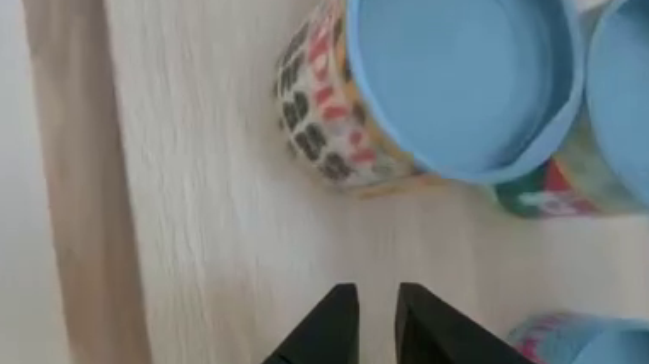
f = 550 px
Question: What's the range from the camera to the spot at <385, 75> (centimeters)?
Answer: 12

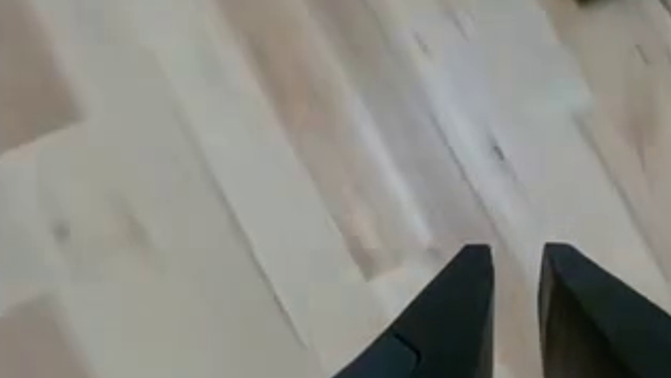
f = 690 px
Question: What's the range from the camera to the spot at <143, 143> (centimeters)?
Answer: 38

